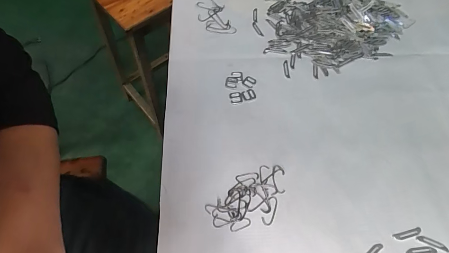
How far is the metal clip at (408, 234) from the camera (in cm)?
31.8
